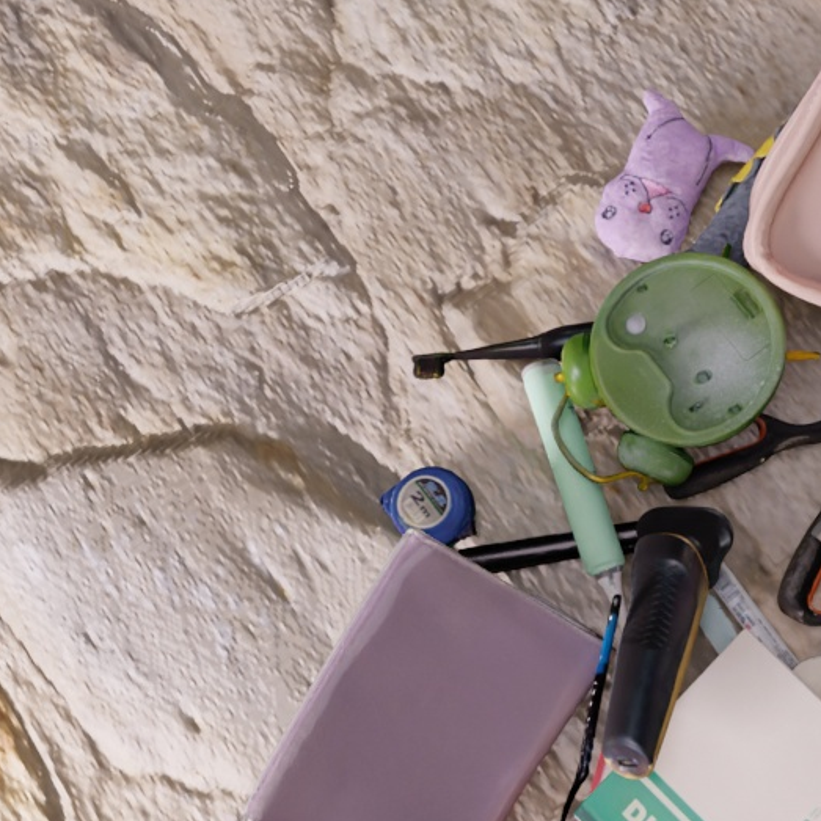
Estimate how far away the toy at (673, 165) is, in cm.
93.4
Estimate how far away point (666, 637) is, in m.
0.80
